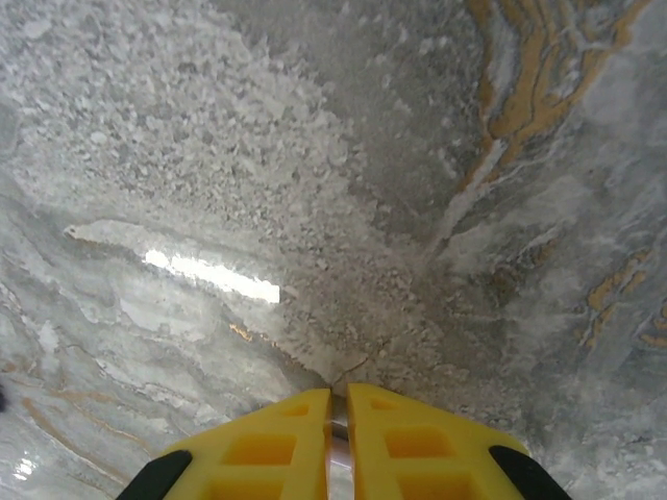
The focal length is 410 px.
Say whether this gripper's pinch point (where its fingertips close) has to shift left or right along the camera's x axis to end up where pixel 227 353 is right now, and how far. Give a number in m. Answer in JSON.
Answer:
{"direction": "left", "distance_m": 0.026}

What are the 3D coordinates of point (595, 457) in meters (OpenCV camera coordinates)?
(0.057, 0.045, 0.088)

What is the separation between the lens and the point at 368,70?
66 mm

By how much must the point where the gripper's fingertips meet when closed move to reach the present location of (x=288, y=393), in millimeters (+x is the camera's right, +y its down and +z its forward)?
(-12, -2, 3)

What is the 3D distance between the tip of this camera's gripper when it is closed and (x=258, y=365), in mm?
21

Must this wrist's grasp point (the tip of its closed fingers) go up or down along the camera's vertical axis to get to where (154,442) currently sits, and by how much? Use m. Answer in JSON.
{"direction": "down", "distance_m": 0.018}

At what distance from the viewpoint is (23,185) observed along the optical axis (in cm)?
8.7

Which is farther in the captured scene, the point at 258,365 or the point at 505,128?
the point at 258,365

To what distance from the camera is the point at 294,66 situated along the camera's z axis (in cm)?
6.8

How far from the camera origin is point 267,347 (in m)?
0.092

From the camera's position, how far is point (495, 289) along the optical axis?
7.7cm

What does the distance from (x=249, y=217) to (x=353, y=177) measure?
22mm

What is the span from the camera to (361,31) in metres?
0.064

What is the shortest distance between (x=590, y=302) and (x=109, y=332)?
105mm

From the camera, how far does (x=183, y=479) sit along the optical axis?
0.187 ft

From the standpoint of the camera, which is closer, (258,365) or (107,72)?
(107,72)

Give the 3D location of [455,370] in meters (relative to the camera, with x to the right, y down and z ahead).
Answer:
(0.025, 0.025, 0.085)

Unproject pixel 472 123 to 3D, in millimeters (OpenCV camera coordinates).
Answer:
(23, -21, 67)

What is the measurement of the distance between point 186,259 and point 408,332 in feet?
0.161

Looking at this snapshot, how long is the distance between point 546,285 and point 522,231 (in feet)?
0.039

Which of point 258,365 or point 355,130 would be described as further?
point 258,365

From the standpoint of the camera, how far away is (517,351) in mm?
81

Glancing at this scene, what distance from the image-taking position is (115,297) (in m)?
0.094
